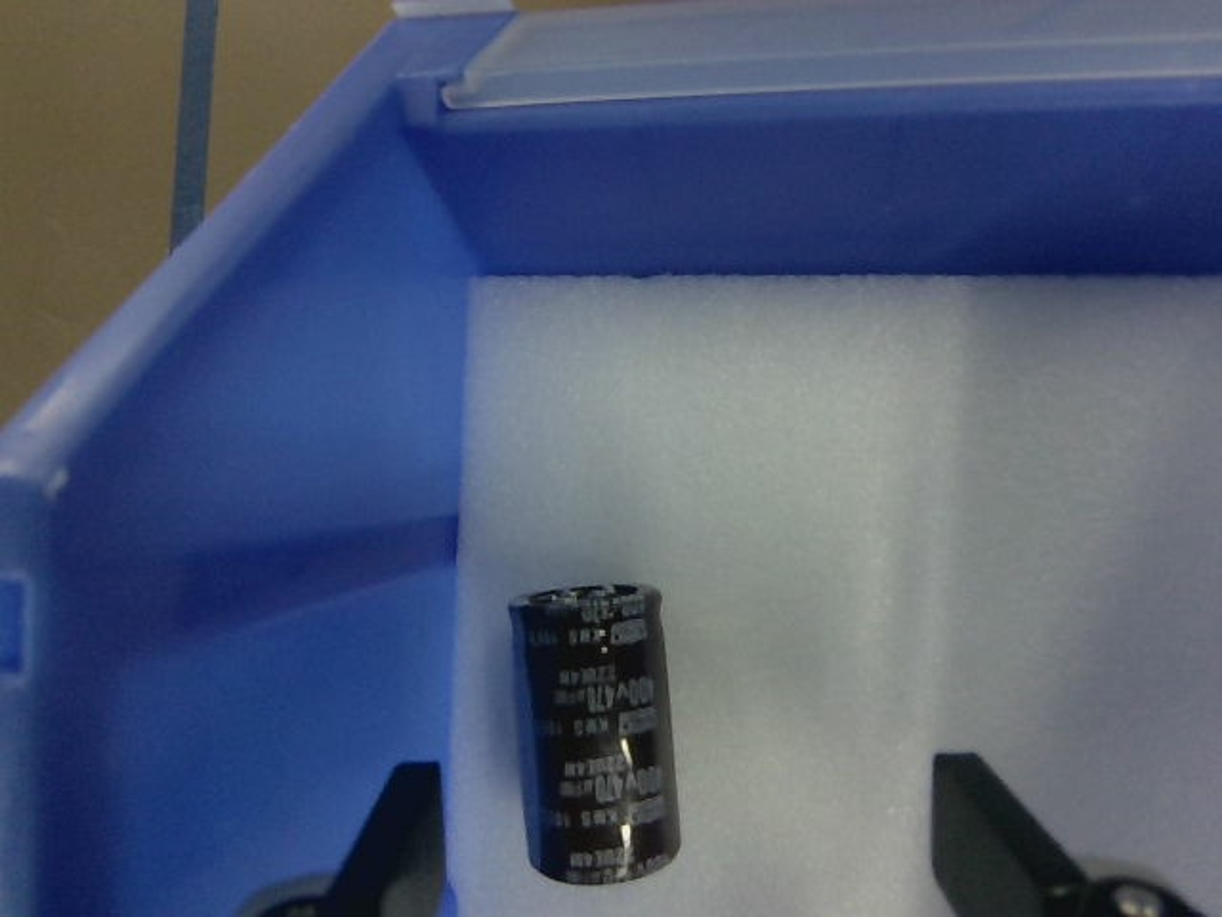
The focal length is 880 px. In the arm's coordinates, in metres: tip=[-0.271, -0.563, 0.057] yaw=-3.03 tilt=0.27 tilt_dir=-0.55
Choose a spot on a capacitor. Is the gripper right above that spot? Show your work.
Capacitor: at (596, 749)
Where the gripper would land: (712, 723)
Error right in the picture ≈ -0.021 m
Error up in the picture ≈ 0.000 m
Picture right, in the arm's axes = (cos(yaw), sin(yaw)) = (cos(-3.03), sin(-3.03)) = (-0.994, -0.111)
Picture up, in the arm's axes = (-sin(yaw), cos(yaw)) = (0.111, -0.994)
Move = error right × picture right + error up × picture up = -0.021 × (-0.994, -0.111) + 0.000 × (0.111, -0.994) = (0.021, 0.002) m
New position = tip + move = (-0.271, -0.563) + (0.021, 0.002) = (-0.250, -0.561) m
Distance to move = √(0.021² + 0.002²) = 0.021 m
Lined up (within 0.02 m)? 0.021 ≥ 0.02, so no
